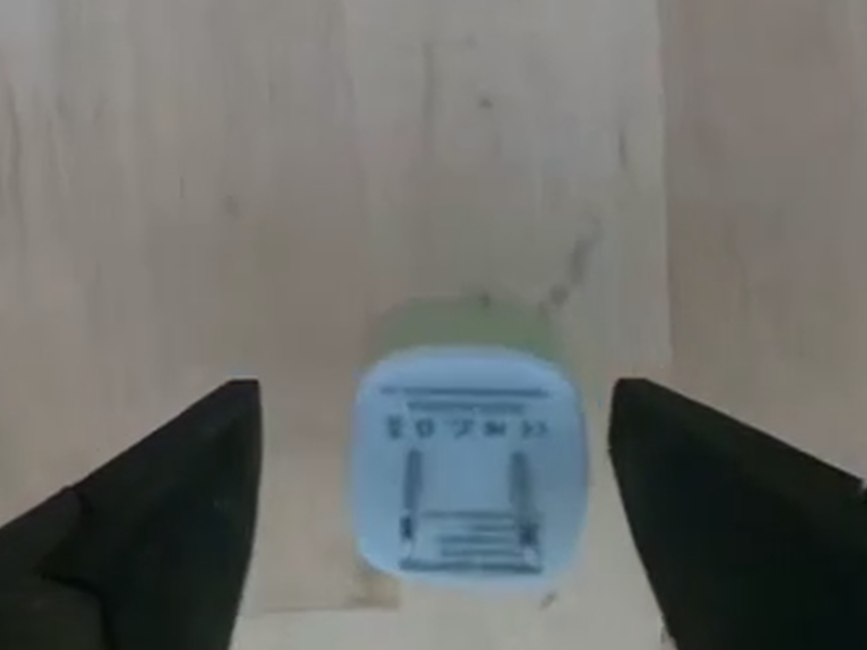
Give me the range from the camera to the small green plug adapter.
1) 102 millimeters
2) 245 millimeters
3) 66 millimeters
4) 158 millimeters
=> 1)
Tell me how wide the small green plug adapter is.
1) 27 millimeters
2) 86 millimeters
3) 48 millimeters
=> 1)
